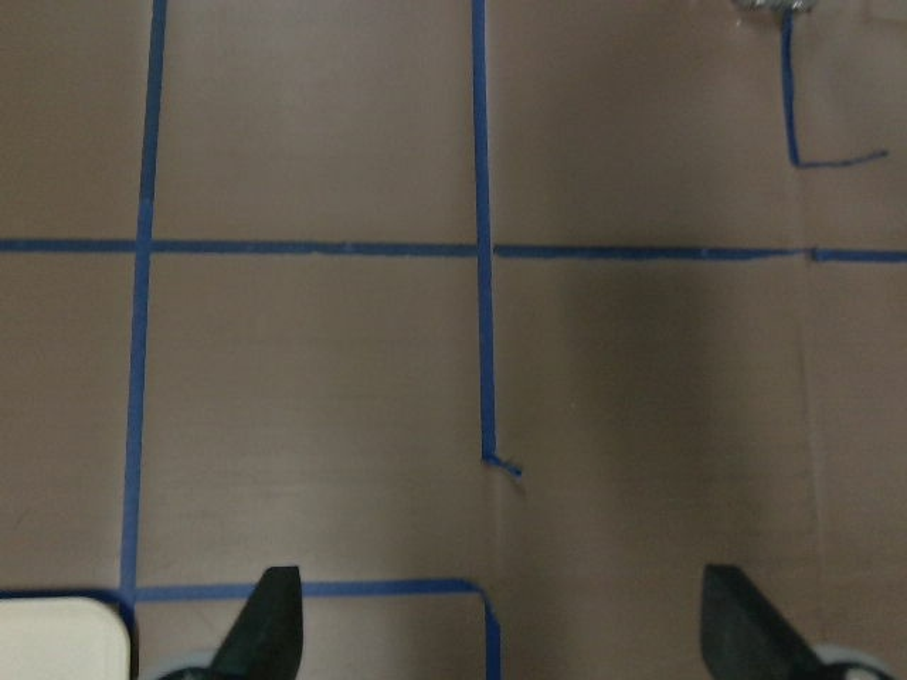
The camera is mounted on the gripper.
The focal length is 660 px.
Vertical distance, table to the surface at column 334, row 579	0.0 inches
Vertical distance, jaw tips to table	11.8 inches
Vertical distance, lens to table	18.2 inches
